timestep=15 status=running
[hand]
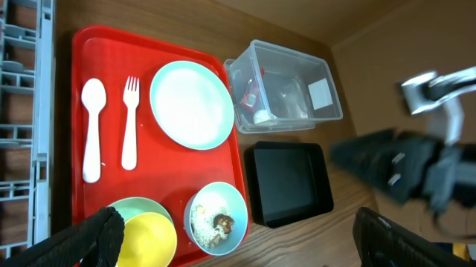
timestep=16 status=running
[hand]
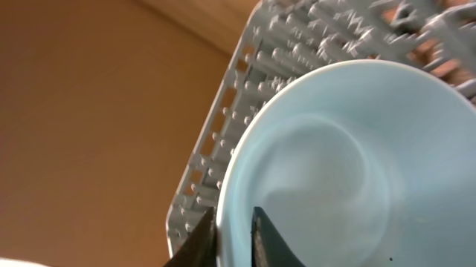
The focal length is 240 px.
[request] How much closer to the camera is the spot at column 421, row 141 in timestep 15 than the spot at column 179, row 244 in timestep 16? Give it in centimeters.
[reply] 22.6 cm
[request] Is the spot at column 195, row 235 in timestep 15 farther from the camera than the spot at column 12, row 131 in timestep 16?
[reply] No
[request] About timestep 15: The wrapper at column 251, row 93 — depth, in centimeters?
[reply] 51.9 cm
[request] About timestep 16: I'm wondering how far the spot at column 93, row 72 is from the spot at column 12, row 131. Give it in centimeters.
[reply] 21.9 cm
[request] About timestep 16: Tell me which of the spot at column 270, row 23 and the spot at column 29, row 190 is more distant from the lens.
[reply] The spot at column 29, row 190
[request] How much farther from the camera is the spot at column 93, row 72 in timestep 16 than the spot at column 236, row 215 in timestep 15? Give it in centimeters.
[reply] 12.1 cm
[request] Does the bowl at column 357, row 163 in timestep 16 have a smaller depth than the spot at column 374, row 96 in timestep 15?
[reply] Yes
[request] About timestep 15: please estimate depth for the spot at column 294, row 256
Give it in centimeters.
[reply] 55.6 cm
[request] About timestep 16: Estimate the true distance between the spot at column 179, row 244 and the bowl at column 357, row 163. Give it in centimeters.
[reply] 39.9 cm
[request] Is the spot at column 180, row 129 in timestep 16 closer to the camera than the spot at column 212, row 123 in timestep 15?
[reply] No
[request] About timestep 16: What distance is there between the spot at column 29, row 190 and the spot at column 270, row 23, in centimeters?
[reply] 65.8 cm
